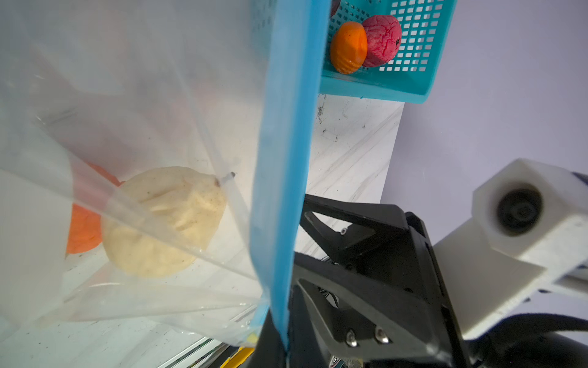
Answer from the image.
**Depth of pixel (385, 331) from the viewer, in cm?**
around 10 centimeters

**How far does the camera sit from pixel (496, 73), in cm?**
around 48 centimeters

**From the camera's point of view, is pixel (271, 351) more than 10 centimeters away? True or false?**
false

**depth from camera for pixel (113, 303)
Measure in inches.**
around 9 inches

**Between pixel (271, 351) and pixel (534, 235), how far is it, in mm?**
around 111 millimeters

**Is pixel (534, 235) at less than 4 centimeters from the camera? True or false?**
false

